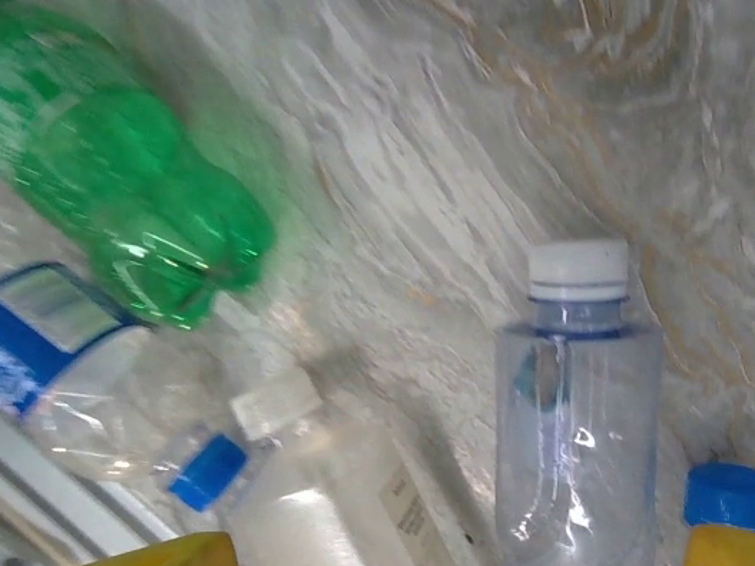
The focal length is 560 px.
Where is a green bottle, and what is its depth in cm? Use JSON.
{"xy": [172, 232], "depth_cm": 18.6}
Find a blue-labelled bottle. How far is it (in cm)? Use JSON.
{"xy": [576, 368], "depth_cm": 16.8}
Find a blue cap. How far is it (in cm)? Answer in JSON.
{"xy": [727, 493], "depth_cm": 18.4}
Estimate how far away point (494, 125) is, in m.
0.208
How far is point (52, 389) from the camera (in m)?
0.202
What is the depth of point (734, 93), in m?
0.191
